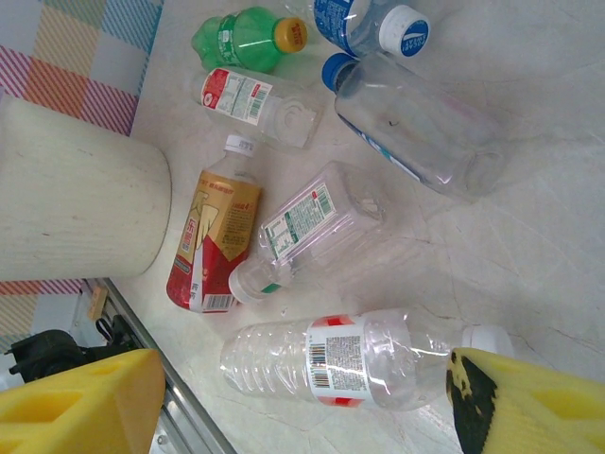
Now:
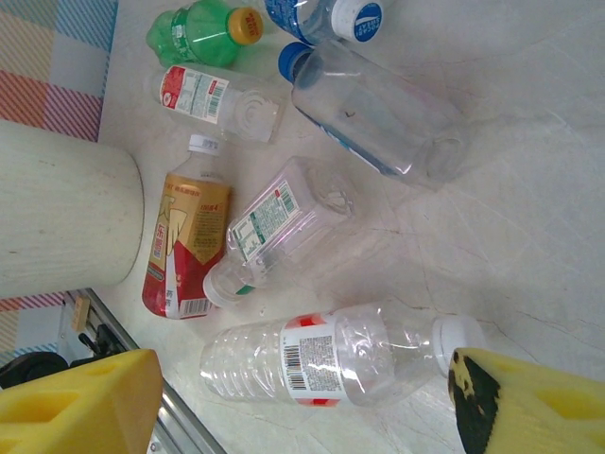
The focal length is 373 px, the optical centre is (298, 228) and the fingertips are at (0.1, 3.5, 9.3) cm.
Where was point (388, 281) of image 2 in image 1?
[415, 289]
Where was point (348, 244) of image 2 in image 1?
[377, 250]
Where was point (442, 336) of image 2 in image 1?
[472, 344]
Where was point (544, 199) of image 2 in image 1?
[580, 218]
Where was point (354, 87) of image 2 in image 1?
[397, 98]
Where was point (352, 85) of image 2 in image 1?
[395, 96]
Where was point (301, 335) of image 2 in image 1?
[328, 334]
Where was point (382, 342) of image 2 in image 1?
[407, 347]
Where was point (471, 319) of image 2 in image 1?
[502, 331]
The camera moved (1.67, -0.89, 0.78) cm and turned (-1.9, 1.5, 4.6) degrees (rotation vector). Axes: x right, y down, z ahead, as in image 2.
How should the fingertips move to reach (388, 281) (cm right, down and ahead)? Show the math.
Match in image 1: (415, 289)
Lens distortion: small
Without the rotation = (415, 289) rotated by (1.9, -1.5, -4.6) degrees = (408, 267)
Parallax in x = 408 - 388 = 20 px
Pixels from centre = 408 - 298 = 110 px
Depth = (focal length * move right - pixels from centre * move ahead) / parallax = (373 * 1.67 - 110 * 0.78) / 20 = (622.91 - 85.8) / 20 = 537.11 / 20 = 26.9 cm
Right of the camera = (x - centre x) * depth / focal length = (388 - 298) * 26.9 / 373 = 6.5 cm
Down from the camera = (y - centre y) * depth / focal length = (281 - 228) * 26.9 / 373 = 3.8 cm
Offset = (right, down, depth) - fingertips = (6.5, 3.8, 26.9) - (0.1, 3.5, 9.3) = (6.4, 0.3, 17.6) cm
Would the fingertips close on that exact spot? no
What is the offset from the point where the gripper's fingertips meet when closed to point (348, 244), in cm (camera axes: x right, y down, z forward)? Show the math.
Match in image 1: (377, 250)
Lens distortion: small
Without the rotation = (377, 250) rotated by (1.9, -1.5, -4.6) degrees = (368, 232)
Parallax in x = 368 - 348 = 20 px
Pixels from centre = 368 - 298 = 70 px
Depth = (focal length * move right - pixels from centre * move ahead) / parallax = (373 * 1.67 - 70 * 0.78) / 20 = (622.91 - 54.6) / 20 = 568.31 / 20 = 28.4 cm
Right of the camera = (x - centre x) * depth / focal length = (348 - 298) * 28.4 / 373 = 3.8 cm
Down from the camera = (y - centre y) * depth / focal length = (244 - 228) * 28.4 / 373 = 1.2 cm
Offset = (right, down, depth) - fingertips = (3.8, 1.2, 28.4) - (0.1, 3.5, 9.3) = (3.7, -2.3, 19.1) cm
Would the fingertips close on that exact spot? no
